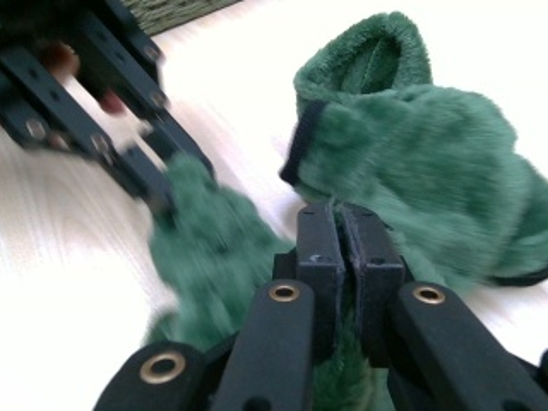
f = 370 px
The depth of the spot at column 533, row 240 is 154 millimeters.
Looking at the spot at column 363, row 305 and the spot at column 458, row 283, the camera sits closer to the spot at column 363, row 305.
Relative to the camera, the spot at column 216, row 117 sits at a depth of 273 millimeters.
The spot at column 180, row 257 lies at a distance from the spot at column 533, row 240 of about 150 millimeters.
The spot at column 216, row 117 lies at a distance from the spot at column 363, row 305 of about 224 millimeters.
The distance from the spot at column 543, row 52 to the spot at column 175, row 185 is 321 millimeters.
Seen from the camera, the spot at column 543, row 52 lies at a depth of 296 millimeters.
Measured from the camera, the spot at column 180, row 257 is 152 millimeters away.
